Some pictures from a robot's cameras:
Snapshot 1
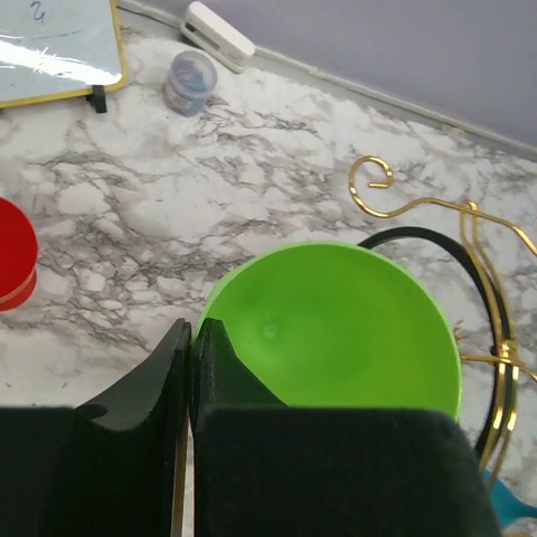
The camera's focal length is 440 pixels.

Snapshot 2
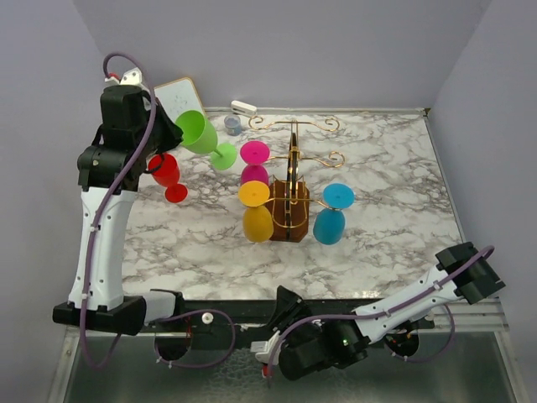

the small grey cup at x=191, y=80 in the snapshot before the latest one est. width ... 5.6cm
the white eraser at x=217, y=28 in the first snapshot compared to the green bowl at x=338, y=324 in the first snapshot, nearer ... The green bowl
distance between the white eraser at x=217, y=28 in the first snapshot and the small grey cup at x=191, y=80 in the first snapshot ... 10.9cm
